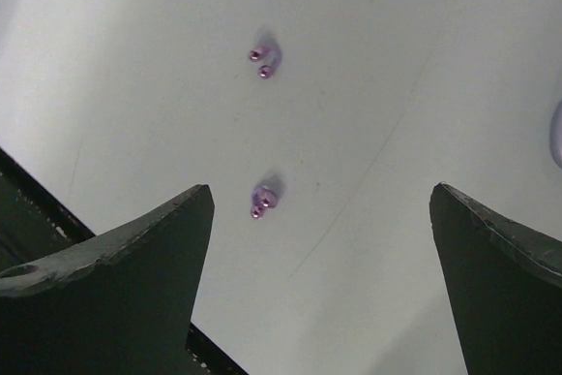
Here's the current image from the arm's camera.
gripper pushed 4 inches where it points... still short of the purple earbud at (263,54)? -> Yes.
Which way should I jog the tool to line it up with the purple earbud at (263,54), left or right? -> Left.
